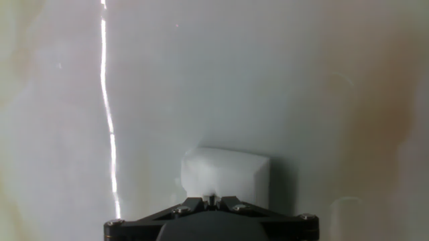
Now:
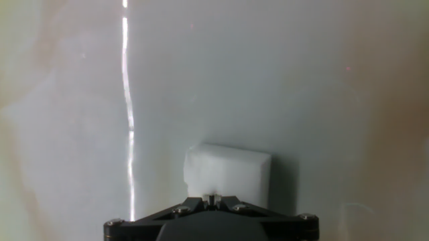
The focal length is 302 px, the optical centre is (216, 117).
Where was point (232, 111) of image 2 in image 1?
[214, 116]
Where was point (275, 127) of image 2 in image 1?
[257, 132]
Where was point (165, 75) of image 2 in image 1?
[144, 81]
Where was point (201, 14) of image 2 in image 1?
[178, 18]
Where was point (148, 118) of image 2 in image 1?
[129, 125]
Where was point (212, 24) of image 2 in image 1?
[189, 28]
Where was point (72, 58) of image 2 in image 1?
[50, 65]
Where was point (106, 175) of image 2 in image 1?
[90, 183]
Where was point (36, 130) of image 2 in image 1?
[19, 139]
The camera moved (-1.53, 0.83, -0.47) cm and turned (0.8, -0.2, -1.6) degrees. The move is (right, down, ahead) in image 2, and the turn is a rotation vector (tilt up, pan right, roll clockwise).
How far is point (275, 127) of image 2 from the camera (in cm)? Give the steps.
Match in image 1: (257, 132)
Lens distortion: small
Without the rotation = (257, 132) rotated by (-0.8, 0.2, 1.6) degrees = (258, 137)
Parallax in x = 258 - 275 = -17 px
Pixels from centre = 258 - 216 = 42 px
Depth = (focal length * move right - pixels from centre * move ahead) / parallax = (302 * (-1.53) - 42 * (-0.47)) / (-17) = (-462.06 - (-19.74)) / (-17) = -442.32 / (-17) = 26.0 cm
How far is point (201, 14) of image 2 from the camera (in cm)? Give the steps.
Match in image 1: (178, 18)
Lens distortion: small
Without the rotation = (178, 18) rotated by (-0.8, 0.2, 1.6) degrees = (182, 22)
Parallax in x = 182 - 201 = -19 px
Pixels from centre = 182 - 216 = -34 px
Depth = (focal length * move right - pixels from centre * move ahead) / parallax = (302 * (-1.53) - (-34) * (-0.47)) / (-19) = (-462.06 - 15.98) / (-19) = -478.04 / (-19) = 25.2 cm
